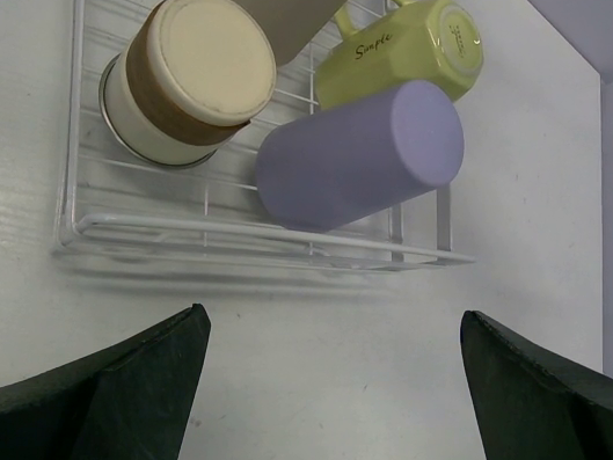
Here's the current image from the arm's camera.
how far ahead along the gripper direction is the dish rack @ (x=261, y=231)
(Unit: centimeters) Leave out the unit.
6.9
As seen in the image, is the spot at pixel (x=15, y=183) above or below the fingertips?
Above
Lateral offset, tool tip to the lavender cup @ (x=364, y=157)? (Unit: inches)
right by 0.5
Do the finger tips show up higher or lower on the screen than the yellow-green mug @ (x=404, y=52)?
Lower
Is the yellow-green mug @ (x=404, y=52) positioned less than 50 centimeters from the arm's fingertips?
Yep
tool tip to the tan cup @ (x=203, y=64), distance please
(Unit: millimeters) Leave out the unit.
146
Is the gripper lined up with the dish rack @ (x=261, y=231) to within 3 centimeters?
Nope
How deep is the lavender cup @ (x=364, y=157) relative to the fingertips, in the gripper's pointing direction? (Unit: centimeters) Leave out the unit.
12.4
